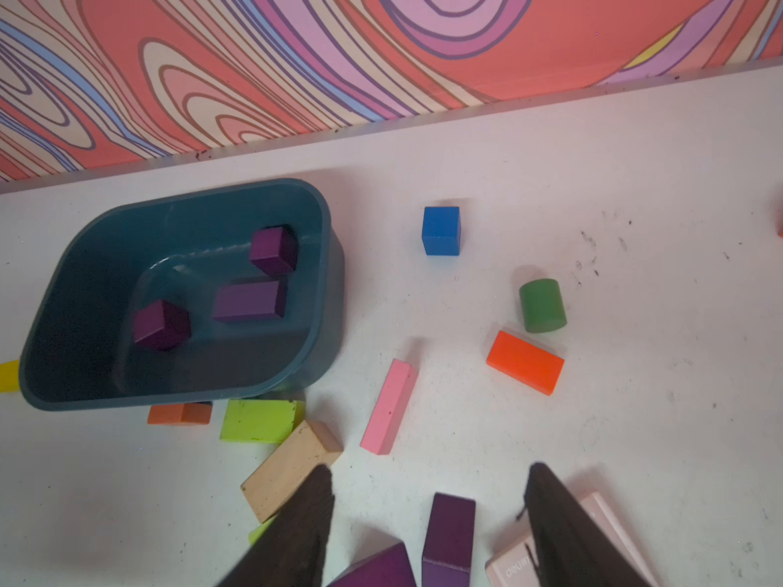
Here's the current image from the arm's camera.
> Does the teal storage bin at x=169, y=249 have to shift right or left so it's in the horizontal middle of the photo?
right
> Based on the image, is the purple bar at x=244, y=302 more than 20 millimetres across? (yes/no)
yes
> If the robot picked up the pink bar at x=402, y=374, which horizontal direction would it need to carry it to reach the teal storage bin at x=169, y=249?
left
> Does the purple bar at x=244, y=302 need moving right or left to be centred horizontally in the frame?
right
